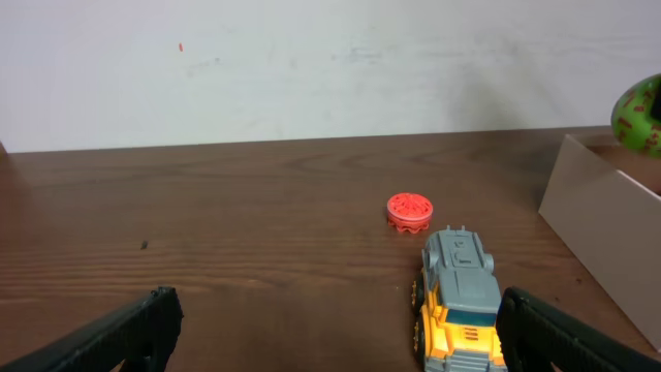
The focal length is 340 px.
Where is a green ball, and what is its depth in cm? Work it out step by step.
Pixel: (636, 127)
Edge pixels: (636, 84), (636, 151)
Apparent size = 151 - 84 = 67 px
Actual size ≈ 5.1 cm
Depth = focal length * actual size / apparent size = 340 * 5.1 / 67 = 25.9 cm
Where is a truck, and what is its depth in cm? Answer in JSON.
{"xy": [455, 295], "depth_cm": 22.3}
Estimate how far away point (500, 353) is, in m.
0.220
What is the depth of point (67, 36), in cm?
51.1
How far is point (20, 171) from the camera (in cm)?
54.7
